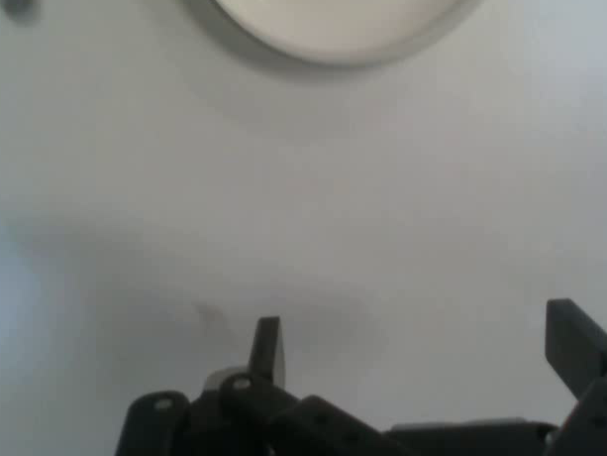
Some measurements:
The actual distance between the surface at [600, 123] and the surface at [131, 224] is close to 28.0 cm.
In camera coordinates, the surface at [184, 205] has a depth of 36.5 cm.
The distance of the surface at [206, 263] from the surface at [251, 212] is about 4.2 cm.
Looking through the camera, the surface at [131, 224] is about 36.9 cm away.
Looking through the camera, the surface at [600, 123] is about 34.1 cm away.
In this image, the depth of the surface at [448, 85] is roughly 34.2 cm.
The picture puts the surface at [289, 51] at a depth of 33.5 cm.
